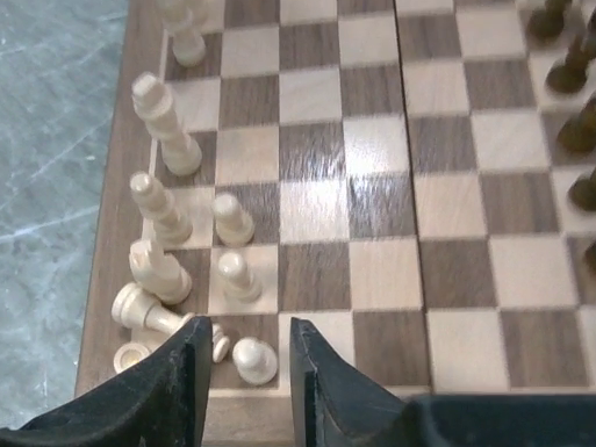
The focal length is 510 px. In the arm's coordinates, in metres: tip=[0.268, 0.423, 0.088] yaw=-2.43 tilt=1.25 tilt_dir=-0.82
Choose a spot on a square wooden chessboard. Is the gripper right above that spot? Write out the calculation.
Square wooden chessboard: pixel (374, 116)
Going straight down, the gripper lands at: (271, 363)
Gap right in the picture ≈ 0.048 m
Gap up in the picture ≈ 0.113 m
Picture right, in the arm's axes = (cos(yaw), sin(yaw)) = (cos(-2.43), sin(-2.43)) = (-0.757, -0.653)
Picture up, in the arm's axes = (-sin(yaw), cos(yaw)) = (0.653, -0.757)
Move = gap right × picture right + gap up × picture up = 0.048 × (-0.757, -0.653) + 0.113 × (0.653, -0.757) = (0.037, -0.117) m
Target = tip + move = (0.268, 0.423) + (0.037, -0.117) = (0.305, 0.306) m
Distance to move = √(0.037² + (-0.117)²) = 0.123 m
Lined up (within 0.02 m)? 0.123 ≥ 0.02, so no
